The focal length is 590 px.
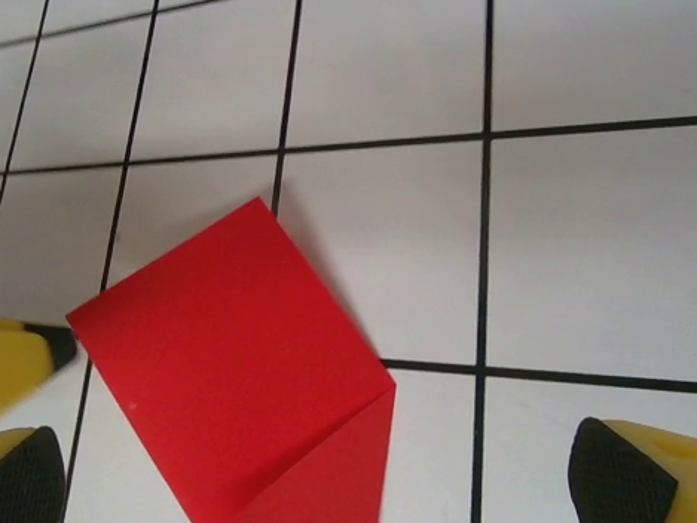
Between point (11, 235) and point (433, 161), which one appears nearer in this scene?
point (433, 161)

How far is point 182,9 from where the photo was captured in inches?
13.35

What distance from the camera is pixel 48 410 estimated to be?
0.304 metres

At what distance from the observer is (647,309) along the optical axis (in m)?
0.223

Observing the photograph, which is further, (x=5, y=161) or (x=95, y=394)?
(x=5, y=161)

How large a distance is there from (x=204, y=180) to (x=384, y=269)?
0.367 feet

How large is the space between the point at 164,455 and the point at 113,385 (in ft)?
0.118

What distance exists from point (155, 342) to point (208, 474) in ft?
0.191

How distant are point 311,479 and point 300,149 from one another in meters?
0.152

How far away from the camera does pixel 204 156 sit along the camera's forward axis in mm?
309

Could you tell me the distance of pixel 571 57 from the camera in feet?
0.834

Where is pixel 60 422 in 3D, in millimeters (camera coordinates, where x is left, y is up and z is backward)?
(152, -85, -300)

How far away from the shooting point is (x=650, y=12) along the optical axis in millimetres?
247

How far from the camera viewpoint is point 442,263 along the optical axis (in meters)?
0.252

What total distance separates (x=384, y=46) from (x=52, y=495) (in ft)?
0.823

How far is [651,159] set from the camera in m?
0.234

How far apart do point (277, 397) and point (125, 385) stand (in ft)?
0.209

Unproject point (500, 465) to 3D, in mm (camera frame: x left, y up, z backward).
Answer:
(-56, -77, -228)

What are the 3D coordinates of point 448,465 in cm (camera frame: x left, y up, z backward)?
(-3.8, -7.9, -23.3)

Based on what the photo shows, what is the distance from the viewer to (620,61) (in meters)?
0.247

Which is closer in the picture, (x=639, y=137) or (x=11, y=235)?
(x=639, y=137)

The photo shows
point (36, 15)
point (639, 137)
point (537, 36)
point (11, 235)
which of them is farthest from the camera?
point (36, 15)

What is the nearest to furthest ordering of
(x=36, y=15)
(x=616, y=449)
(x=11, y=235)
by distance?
(x=616, y=449)
(x=11, y=235)
(x=36, y=15)
